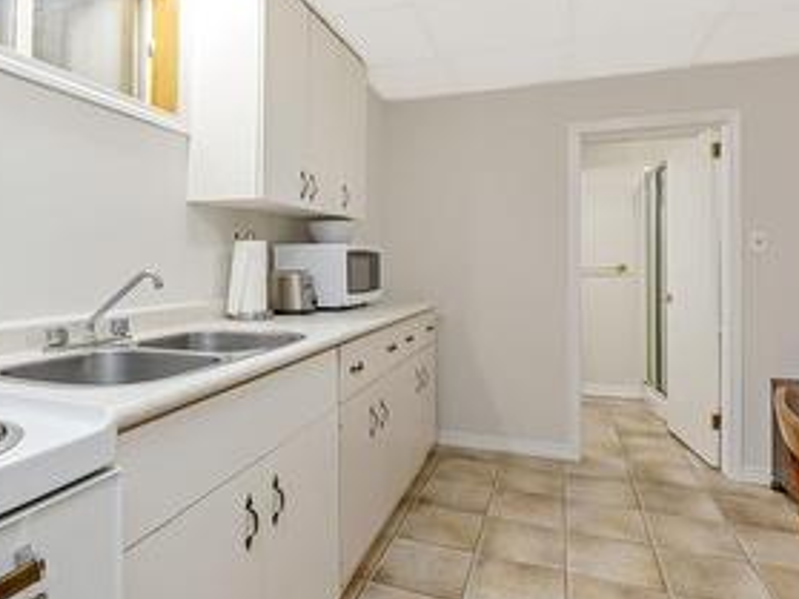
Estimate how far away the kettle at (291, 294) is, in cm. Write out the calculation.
Edge pixels: (294, 269), (294, 314)
True size ~ 20.0 cm
Size in pixels = 314 - 269 = 45 px
Focal length ~ 540 px
Depth = focal length * true size / size in pixels = 540 * 20.0 / 45 = 240.0 cm
